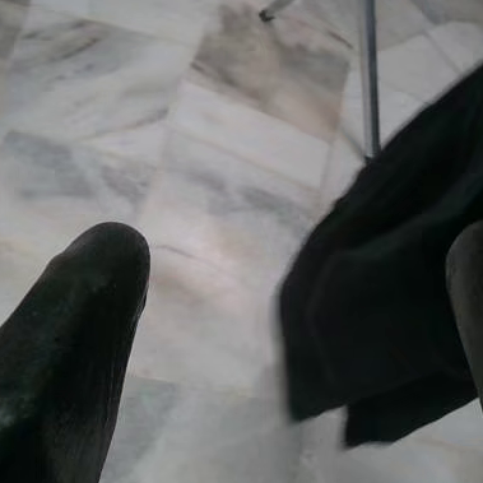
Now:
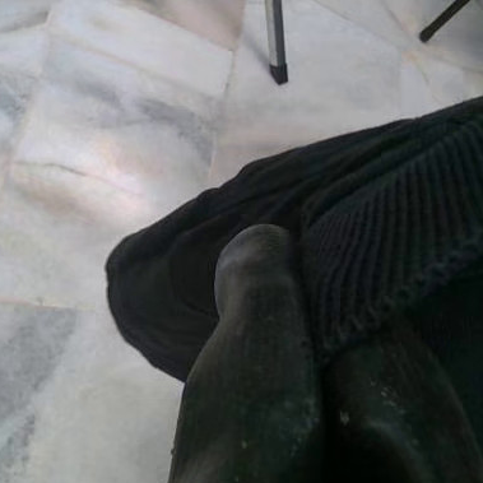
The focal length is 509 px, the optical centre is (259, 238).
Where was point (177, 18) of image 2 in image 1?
[280, 113]
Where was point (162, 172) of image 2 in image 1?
[262, 257]
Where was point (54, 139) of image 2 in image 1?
[167, 224]
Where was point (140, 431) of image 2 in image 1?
out of view
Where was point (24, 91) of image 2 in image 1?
[145, 179]
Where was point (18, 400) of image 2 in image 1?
[122, 468]
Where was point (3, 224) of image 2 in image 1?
hidden
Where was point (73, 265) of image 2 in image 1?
[178, 342]
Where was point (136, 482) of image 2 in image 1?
out of view
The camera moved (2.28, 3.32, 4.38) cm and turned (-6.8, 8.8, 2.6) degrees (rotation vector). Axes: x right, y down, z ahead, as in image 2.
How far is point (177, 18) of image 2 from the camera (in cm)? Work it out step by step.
In image 1: (280, 113)
Lens distortion: small
With the camera's turn undone = (280, 113) rotated by (6.8, -8.8, -2.6) degrees = (193, 47)
Disparity in y = 47 - 18 = 29 px
Pixels from centre = 47 - 238 = -191 px
Depth = (focal length * move down - pixels from centre * move ahead) / disparity = (509 * 3.32 - (-191) * 4.38) / 29 = (1689.88 - (-836.58)) / 29 = 2526.46 / 29 = 87.1 cm
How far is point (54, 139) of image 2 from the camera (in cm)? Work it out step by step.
In image 1: (167, 224)
Lens distortion: small
With the camera's turn undone = (167, 224) rotated by (6.8, -8.8, -2.6) degrees = (80, 167)
Disparity in y = 167 - 139 = 28 px
Pixels from centre = 167 - 238 = -71 px
Depth = (focal length * move down - pixels from centre * move ahead) / disparity = (509 * 3.32 - (-71) * 4.38) / 28 = (1689.88 - (-310.98)) / 28 = 2000.86 / 28 = 71.5 cm
